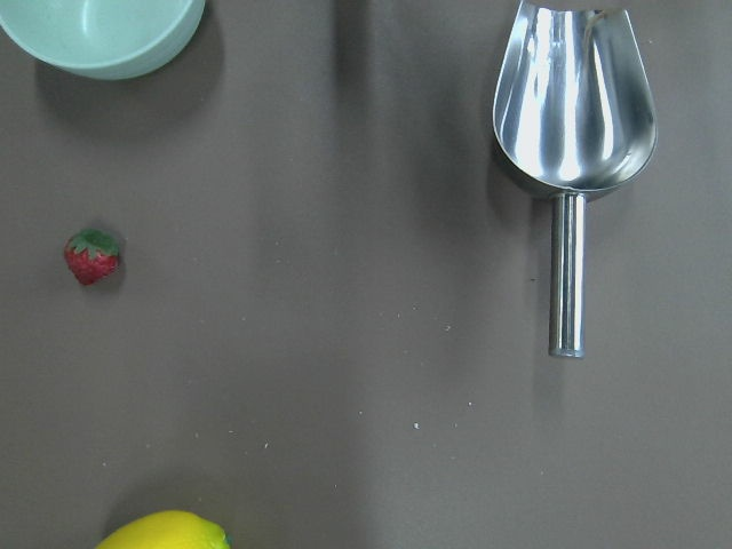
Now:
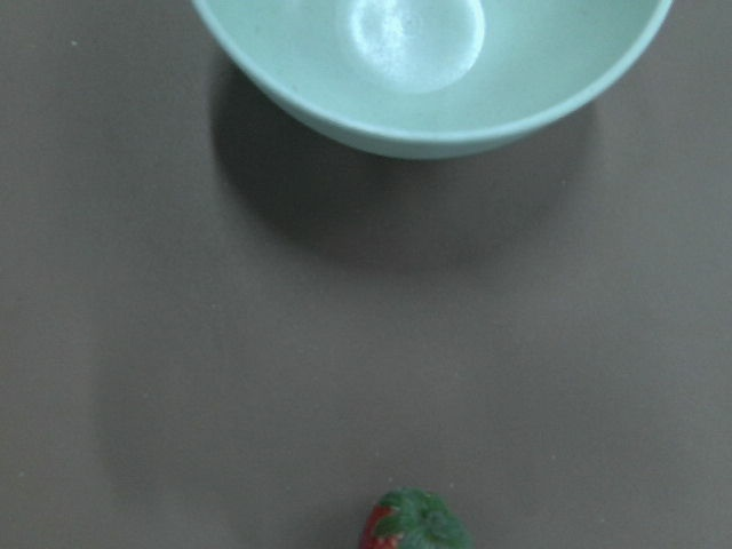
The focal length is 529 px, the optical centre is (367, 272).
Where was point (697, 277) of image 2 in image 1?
[260, 148]
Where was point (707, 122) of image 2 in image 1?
[280, 71]
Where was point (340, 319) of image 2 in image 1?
[85, 159]
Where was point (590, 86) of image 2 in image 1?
[145, 46]
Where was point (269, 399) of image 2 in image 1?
[48, 194]
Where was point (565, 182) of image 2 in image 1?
[202, 98]
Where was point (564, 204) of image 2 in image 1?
[200, 109]
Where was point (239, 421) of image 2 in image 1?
[34, 203]
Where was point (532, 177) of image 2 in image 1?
[186, 95]
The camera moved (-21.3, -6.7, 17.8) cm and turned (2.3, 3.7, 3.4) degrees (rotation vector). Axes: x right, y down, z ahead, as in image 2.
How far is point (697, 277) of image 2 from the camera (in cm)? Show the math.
Match in image 1: (260, 148)
Lens distortion: small
Without the rotation = (260, 148) rotated by (-2.3, -3.7, -3.4) degrees = (218, 176)
Shift in x = 218 − 697 = -479 px
Pixels from centre = 218 − 367 = -149 px
Depth = (focal length × move right − pixels from centre × move ahead) ÷ shift = (529 × (-21.3) − (-149) × 17.8) ÷ (-479) = (-11267.7 − (-2652.2)) ÷ (-479) = -8615.5 ÷ (-479) = 18.0 cm
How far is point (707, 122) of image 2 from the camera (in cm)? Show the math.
Match in image 1: (280, 71)
Lens distortion: small
Without the rotation = (280, 71) rotated by (-2.3, -3.7, -3.4) degrees = (235, 99)
Shift in x = 235 − 707 = -472 px
Pixels from centre = 235 − 367 = -132 px
Depth = (focal length × move right − pixels from centre × move ahead) ÷ shift = (529 × (-21.3) − (-132) × 17.8) ÷ (-472) = (-11267.7 − (-2349.6)) ÷ (-472) = -8918.1 ÷ (-472) = 18.9 cm
